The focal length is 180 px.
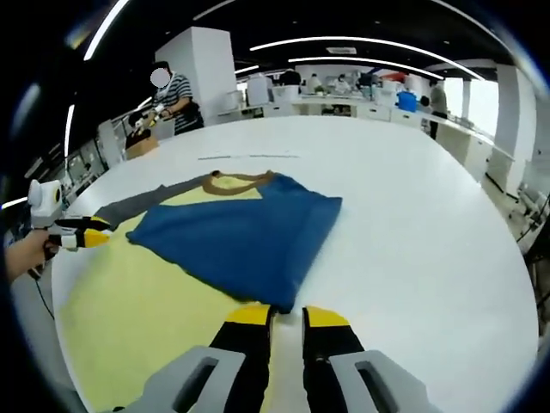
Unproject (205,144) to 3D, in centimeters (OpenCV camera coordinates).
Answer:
(-28.9, -28.1, 58.2)

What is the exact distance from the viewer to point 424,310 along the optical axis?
4.01 inches

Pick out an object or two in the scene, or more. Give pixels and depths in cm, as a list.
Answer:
- blue sleeve (249,237): 18.2 cm

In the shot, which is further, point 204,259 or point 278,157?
point 278,157

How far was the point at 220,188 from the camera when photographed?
10.95 inches

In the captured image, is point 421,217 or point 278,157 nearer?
point 421,217

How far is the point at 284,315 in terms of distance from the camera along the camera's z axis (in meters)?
0.122

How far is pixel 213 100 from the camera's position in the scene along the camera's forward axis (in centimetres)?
216.3

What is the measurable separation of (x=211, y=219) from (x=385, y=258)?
0.651 feet

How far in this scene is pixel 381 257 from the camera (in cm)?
15.1

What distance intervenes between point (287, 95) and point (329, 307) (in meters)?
2.414

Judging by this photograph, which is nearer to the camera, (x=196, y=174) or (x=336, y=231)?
(x=336, y=231)

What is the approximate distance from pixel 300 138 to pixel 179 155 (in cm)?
43.4

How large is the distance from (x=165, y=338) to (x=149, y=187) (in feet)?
1.324

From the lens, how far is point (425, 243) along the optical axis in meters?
0.153

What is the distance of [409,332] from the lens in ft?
0.304

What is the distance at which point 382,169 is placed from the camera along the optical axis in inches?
11.26

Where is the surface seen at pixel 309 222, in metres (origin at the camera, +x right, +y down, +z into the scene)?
(0.026, 0.001, 0.185)
